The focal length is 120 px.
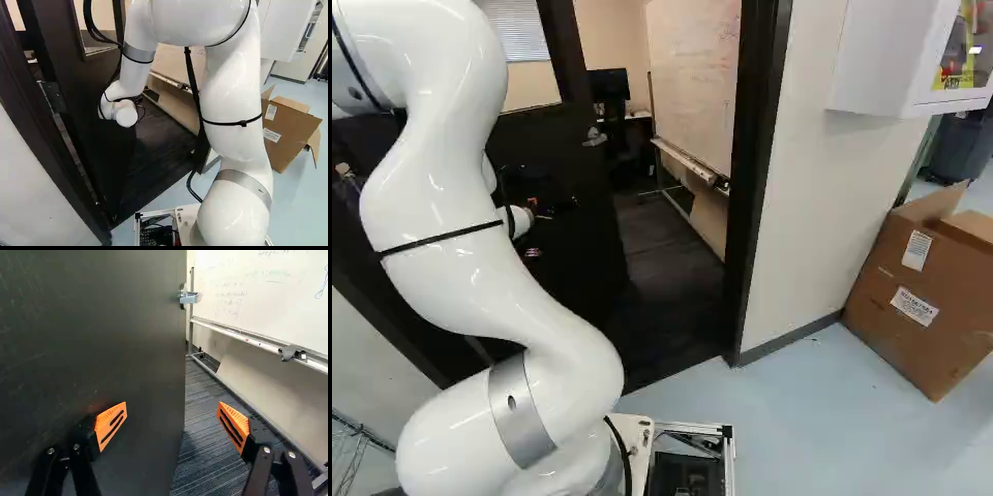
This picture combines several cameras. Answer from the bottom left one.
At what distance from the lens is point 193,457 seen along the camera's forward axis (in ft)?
2.960

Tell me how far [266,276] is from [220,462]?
128.0 cm

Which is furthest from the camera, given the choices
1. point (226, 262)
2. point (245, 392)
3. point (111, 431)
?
point (245, 392)

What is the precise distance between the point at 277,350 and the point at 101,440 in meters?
1.002

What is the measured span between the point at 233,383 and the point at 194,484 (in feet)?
3.526

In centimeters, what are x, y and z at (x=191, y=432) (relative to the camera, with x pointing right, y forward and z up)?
(20.3, 106.7, -47.3)

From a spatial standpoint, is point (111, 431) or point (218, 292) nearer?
point (111, 431)

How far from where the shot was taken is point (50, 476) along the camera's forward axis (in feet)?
0.280

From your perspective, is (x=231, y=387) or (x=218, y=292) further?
(x=231, y=387)

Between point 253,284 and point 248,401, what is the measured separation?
1000mm

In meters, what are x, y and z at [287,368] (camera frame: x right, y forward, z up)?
(0.878, 0.879, 0.072)

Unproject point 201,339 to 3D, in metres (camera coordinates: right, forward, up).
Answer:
(0.598, 2.184, 0.699)

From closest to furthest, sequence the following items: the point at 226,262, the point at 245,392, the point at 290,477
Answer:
the point at 290,477 < the point at 226,262 < the point at 245,392

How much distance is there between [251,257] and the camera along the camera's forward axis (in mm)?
807

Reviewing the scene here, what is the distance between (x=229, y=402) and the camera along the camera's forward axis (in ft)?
4.351

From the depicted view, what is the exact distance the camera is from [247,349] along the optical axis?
117.8 cm

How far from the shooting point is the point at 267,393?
41.57 inches

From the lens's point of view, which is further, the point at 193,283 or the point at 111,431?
the point at 193,283

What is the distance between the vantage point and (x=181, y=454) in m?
0.923

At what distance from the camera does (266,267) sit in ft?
2.416

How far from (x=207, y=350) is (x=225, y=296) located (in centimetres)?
104.5

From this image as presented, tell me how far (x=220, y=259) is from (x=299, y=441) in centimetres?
162.8

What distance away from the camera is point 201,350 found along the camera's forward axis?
7.428 ft
